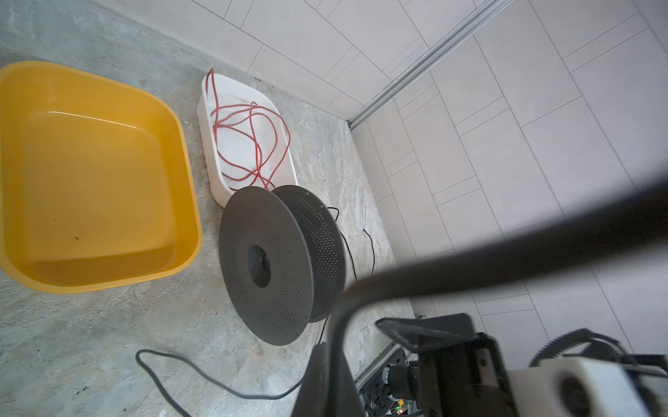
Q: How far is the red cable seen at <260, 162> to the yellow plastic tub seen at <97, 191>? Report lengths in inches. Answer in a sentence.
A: In the real scene, the red cable seen at <260, 162> and the yellow plastic tub seen at <97, 191> are separated by 10.7 inches, point to point.
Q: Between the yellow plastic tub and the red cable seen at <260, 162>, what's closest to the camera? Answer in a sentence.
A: For the yellow plastic tub versus the red cable seen at <260, 162>, closer to the camera is the yellow plastic tub.
